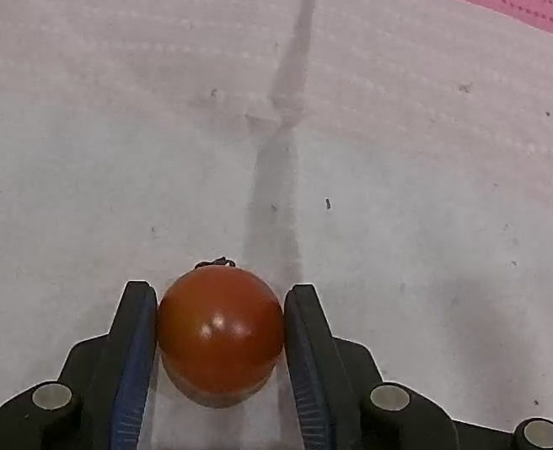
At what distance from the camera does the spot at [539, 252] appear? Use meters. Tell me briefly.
It's about 0.172 metres away.
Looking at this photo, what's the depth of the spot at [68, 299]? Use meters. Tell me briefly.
0.135 metres.
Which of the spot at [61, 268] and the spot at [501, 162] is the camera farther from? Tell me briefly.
It's the spot at [501, 162].
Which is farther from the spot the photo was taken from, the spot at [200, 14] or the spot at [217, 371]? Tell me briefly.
It's the spot at [200, 14].
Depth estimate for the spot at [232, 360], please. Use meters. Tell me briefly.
Approximately 0.109 metres.
